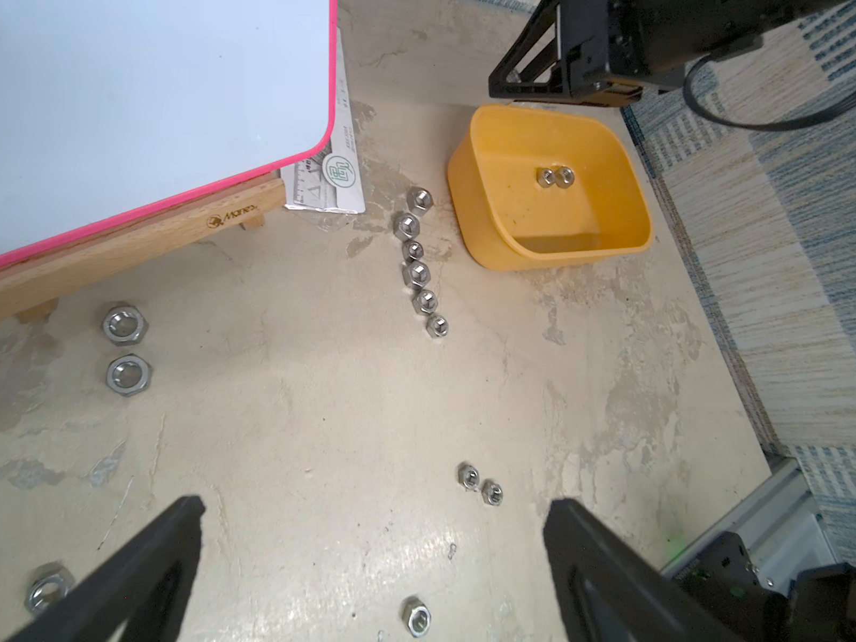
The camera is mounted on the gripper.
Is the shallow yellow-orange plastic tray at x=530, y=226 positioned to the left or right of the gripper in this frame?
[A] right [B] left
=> A
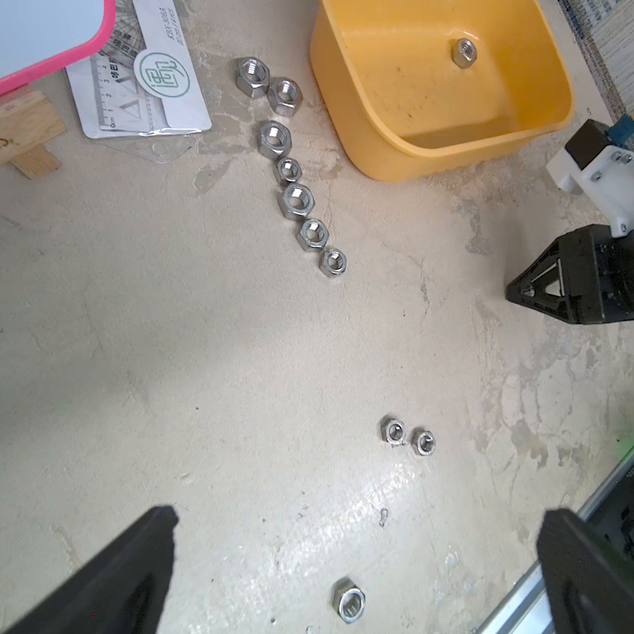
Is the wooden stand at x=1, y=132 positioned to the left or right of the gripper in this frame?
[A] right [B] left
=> B
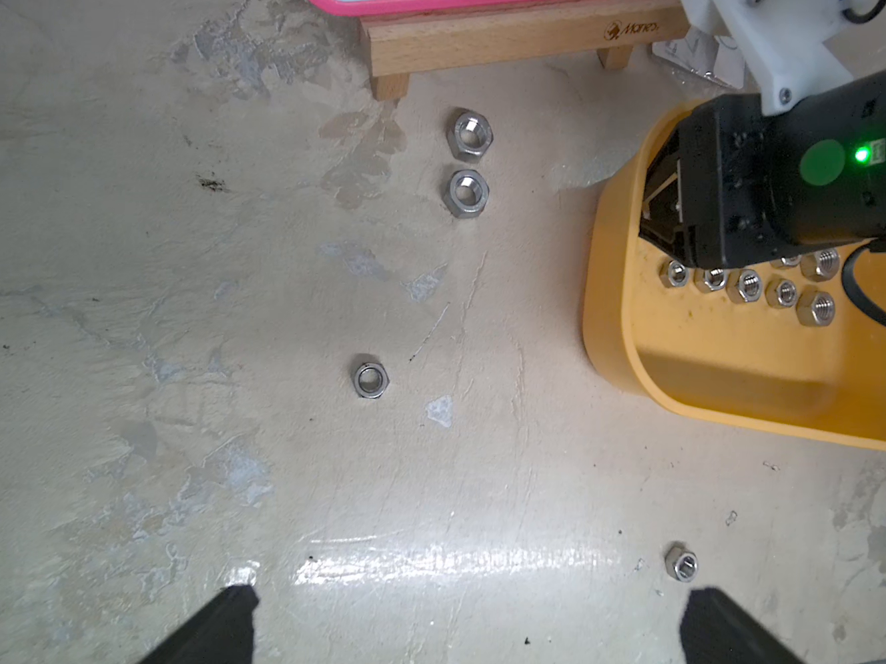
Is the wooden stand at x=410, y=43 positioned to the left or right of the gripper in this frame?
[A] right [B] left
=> B
